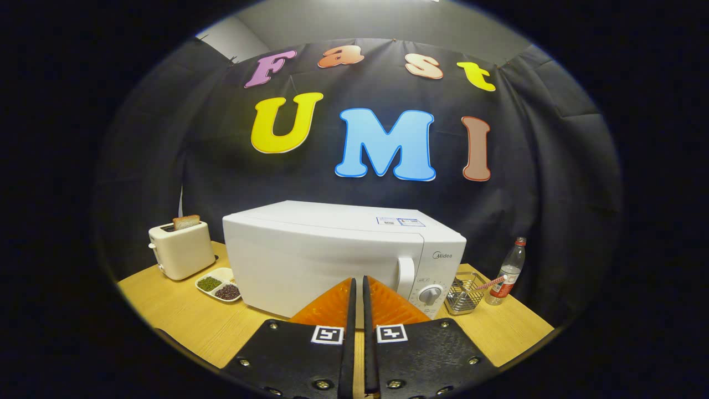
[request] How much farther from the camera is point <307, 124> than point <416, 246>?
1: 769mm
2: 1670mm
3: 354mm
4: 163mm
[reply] 3
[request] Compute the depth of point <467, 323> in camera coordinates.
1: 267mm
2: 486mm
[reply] 1
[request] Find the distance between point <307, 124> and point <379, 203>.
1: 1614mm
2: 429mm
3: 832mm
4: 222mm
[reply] 2
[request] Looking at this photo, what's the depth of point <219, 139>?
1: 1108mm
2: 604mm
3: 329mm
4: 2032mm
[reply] 2
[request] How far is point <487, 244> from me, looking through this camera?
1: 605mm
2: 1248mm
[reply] 1
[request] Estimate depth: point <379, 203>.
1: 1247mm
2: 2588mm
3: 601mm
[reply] 3
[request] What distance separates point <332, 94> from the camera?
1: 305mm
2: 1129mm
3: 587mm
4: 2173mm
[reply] 3
